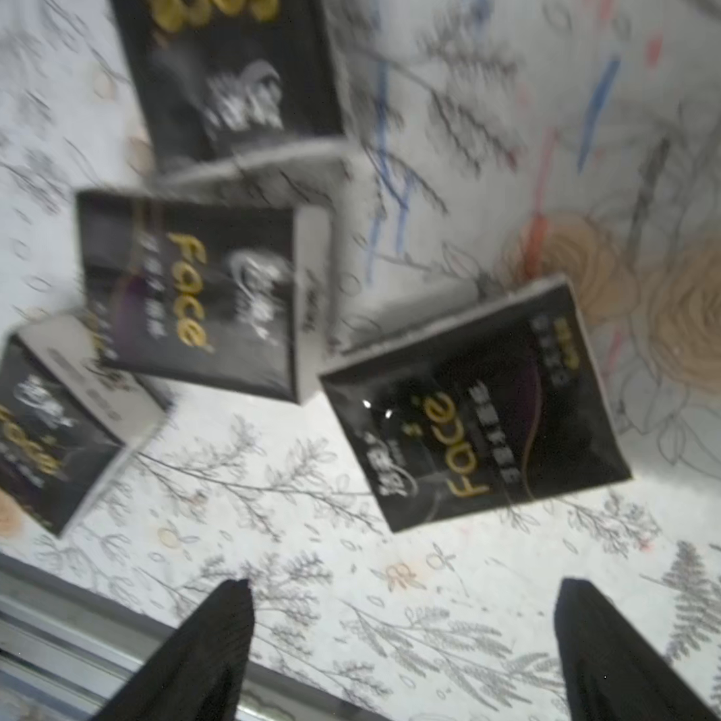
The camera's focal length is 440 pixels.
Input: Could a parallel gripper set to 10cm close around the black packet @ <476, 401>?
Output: Yes
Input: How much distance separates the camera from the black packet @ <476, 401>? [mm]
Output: Somewhere near 101mm.
